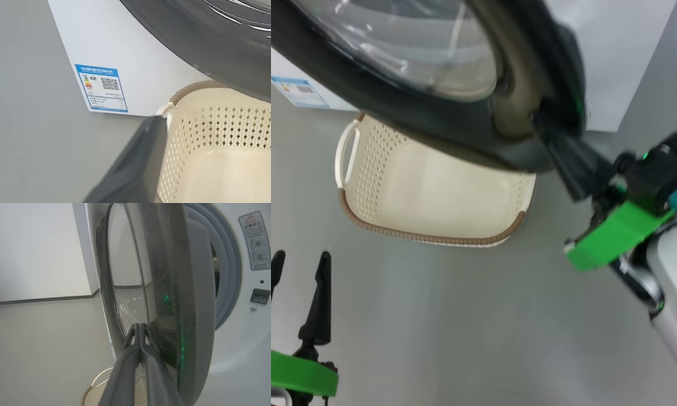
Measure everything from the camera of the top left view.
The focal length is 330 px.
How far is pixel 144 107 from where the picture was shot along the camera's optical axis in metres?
0.581

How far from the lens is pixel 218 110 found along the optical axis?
502 millimetres

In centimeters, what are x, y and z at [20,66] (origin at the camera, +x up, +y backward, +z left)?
(7.2, -74.3, 22.0)

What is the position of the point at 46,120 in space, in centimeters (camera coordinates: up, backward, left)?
(-3.2, -65.4, 14.7)

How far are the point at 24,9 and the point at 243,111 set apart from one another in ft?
1.965

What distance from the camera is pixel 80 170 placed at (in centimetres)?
57.9

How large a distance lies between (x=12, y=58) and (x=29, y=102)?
127mm

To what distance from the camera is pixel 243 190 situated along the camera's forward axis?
1.657ft

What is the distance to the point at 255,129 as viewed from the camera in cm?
51.2

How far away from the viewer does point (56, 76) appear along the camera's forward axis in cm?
71.4

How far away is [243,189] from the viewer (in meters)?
0.505

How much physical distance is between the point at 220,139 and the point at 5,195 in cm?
33.0

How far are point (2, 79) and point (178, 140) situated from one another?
401mm

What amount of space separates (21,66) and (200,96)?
41.0 cm

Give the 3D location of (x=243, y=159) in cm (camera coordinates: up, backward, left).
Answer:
(-10.1, -53.6, -17.7)

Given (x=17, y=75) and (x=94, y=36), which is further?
(x=17, y=75)

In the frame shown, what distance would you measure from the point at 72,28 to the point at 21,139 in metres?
0.241

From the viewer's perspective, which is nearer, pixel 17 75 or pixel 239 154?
pixel 239 154

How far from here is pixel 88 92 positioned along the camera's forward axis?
0.588 m

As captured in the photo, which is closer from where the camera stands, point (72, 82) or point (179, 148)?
point (179, 148)

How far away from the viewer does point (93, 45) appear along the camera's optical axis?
1.644 ft
